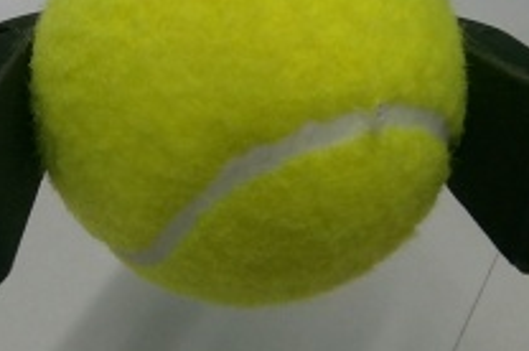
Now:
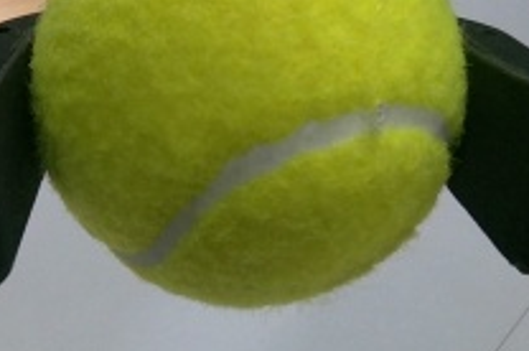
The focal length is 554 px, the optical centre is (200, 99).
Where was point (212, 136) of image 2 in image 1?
moved
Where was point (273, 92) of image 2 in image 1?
moved
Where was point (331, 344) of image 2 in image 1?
out of view
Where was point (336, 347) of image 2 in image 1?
out of view
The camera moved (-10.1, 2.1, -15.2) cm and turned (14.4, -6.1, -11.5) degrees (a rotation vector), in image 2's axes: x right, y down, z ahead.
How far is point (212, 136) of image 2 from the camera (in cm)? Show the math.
Match in image 1: it moved, so can't triangulate
Depth by eye ~ 7.0 cm
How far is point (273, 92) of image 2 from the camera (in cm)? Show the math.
Match in image 1: it moved, so can't triangulate
Depth by eye ~ 6.8 cm
